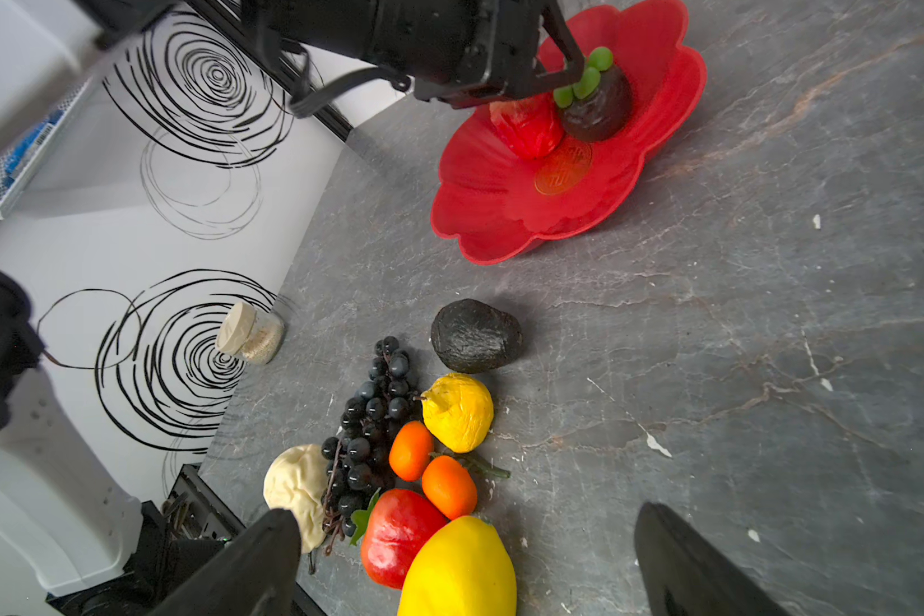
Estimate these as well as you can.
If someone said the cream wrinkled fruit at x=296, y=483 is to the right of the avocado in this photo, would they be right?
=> No.
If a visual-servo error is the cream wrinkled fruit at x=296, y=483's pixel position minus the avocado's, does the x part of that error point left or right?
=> Left.
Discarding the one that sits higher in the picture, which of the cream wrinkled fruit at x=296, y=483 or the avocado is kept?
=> The cream wrinkled fruit.
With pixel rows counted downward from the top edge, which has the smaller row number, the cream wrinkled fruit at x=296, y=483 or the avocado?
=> The avocado.
